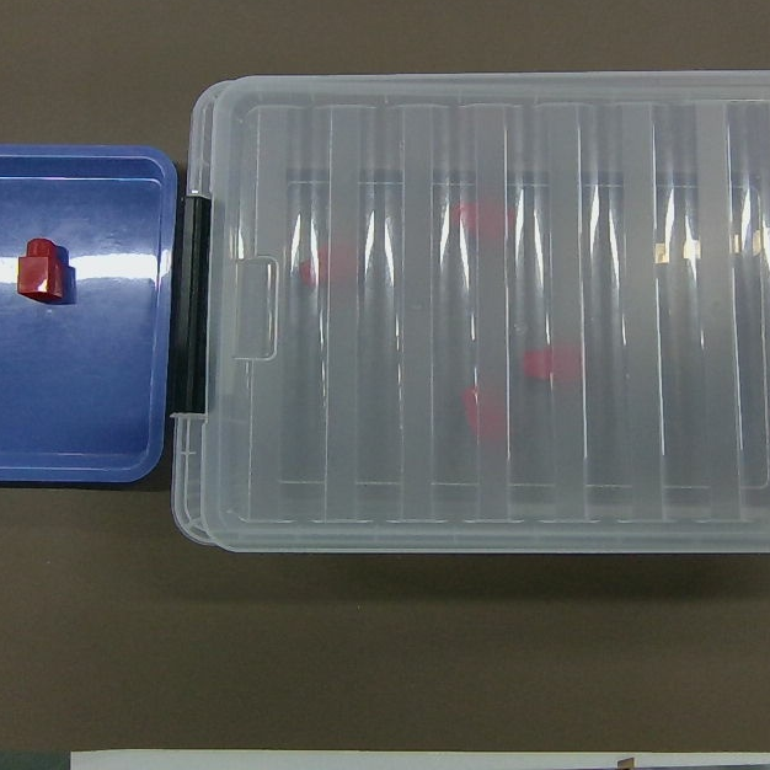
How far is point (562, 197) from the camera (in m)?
0.695
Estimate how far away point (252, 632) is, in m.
0.821
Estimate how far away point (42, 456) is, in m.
0.838
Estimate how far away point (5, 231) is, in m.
0.866
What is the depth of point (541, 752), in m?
0.811
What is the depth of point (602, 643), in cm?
81.9
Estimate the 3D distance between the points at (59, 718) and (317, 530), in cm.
37.1
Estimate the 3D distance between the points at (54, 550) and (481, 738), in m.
0.452
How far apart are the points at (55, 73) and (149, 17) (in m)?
0.114
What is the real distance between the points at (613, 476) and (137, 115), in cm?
61.0
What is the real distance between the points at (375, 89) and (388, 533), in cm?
36.3
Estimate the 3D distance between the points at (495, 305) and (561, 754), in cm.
45.2
